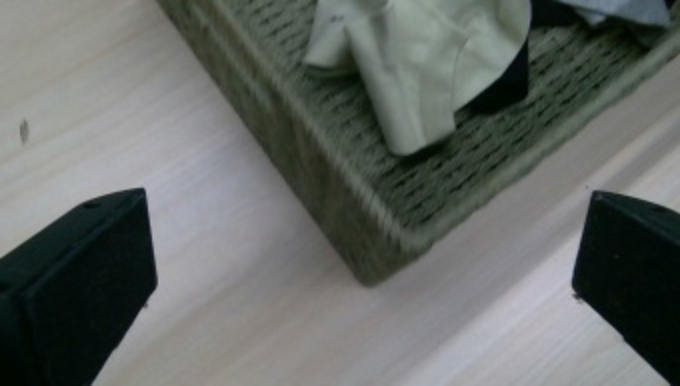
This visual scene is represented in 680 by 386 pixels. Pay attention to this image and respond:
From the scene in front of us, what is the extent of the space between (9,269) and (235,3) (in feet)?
0.909

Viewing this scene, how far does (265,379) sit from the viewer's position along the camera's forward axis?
239 millimetres

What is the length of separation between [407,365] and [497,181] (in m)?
0.139

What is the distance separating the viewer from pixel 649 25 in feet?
0.945

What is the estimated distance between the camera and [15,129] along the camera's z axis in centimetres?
27.1

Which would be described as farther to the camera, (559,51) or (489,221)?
(559,51)

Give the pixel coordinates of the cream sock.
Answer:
[421, 45]

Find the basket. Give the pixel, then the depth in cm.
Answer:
(351, 195), 15.6 cm

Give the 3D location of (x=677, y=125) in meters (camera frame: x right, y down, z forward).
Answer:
(0.231, -0.047, 0.300)

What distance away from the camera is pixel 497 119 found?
287mm

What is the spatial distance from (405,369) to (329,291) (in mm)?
62

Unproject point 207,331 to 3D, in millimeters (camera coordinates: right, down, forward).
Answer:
(-76, 79, 244)

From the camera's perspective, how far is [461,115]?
0.939ft

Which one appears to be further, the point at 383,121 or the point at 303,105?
the point at 383,121

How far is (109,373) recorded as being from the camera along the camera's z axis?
23.5 cm

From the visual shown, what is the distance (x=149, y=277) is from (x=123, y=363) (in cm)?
18.5

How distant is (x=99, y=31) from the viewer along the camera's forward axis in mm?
294

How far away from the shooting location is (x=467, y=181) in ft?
0.899

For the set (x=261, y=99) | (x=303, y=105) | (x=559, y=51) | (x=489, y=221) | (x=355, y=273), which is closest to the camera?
(x=303, y=105)
